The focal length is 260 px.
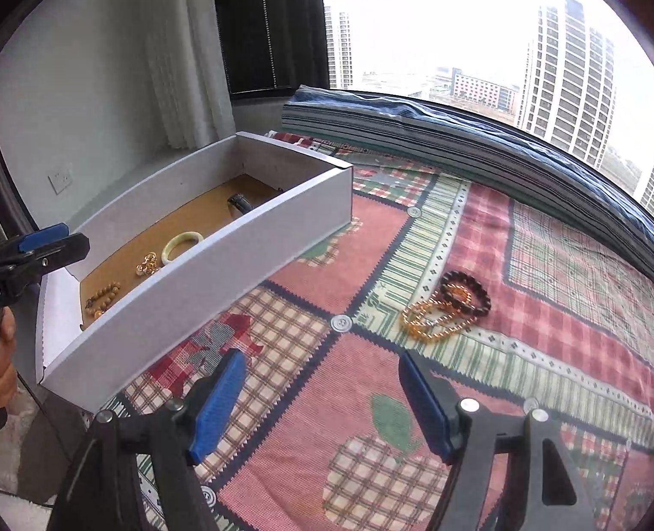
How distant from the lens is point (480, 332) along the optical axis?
0.27 metres

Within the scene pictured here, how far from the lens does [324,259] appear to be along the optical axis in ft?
1.17

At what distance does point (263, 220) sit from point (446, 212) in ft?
1.02

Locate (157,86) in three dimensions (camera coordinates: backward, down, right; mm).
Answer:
(-646, -680, -618)

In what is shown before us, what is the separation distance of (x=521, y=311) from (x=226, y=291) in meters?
0.38

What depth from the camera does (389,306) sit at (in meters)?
0.30

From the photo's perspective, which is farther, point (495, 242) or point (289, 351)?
point (495, 242)

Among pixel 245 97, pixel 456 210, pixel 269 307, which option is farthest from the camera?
pixel 245 97

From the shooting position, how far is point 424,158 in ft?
1.74

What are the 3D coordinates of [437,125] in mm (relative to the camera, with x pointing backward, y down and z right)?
(-477, -307, 241)

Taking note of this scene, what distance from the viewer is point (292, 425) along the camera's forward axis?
212 mm

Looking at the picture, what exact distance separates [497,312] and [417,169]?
1.163 ft

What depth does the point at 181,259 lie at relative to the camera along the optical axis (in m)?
0.23

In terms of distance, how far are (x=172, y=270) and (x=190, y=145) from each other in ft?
2.58

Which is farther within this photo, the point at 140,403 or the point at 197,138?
the point at 197,138

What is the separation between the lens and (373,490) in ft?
0.54

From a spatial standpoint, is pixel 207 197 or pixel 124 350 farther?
pixel 207 197

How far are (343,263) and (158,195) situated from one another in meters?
0.39

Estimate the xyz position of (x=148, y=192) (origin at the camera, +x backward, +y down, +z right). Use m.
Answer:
(-0.408, -0.148, -0.344)

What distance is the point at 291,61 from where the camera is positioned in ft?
2.18

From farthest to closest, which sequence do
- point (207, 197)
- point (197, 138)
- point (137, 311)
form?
point (197, 138) > point (207, 197) > point (137, 311)

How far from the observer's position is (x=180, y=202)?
1.569 feet

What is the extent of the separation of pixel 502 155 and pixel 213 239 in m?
0.55
